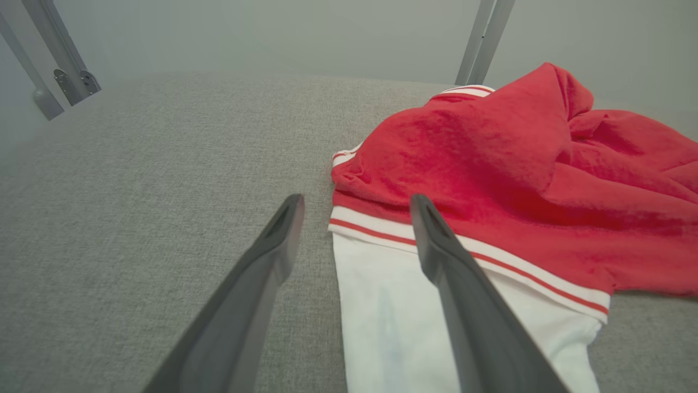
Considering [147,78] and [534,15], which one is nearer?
[147,78]

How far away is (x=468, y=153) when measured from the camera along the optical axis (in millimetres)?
181

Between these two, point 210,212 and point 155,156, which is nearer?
point 210,212

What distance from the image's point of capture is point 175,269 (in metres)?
0.15

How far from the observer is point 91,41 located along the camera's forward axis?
0.60 m

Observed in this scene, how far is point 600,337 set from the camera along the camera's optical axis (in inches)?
5.41

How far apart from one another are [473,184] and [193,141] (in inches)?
9.16

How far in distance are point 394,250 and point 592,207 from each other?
136mm

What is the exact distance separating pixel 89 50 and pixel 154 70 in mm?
156

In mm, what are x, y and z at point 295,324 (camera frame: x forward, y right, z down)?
(135, -27, 69)

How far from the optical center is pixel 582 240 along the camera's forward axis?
17.0 centimetres

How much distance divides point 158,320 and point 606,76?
100.2 cm

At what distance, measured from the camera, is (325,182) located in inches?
7.99

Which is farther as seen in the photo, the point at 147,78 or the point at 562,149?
the point at 147,78

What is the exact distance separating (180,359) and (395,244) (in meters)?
0.13

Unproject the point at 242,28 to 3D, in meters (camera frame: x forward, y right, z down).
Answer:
(0.601, -0.242, -0.367)

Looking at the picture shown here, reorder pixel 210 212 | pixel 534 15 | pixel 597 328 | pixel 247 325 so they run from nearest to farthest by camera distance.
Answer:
1. pixel 247 325
2. pixel 597 328
3. pixel 210 212
4. pixel 534 15

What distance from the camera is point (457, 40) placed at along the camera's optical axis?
623 mm

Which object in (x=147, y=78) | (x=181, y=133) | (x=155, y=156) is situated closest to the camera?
(x=155, y=156)

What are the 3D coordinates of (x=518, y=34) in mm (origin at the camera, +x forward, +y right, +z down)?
(614, 402, -365)

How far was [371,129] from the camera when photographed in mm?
259

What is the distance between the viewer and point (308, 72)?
670 mm

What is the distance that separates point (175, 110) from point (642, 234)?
415 mm
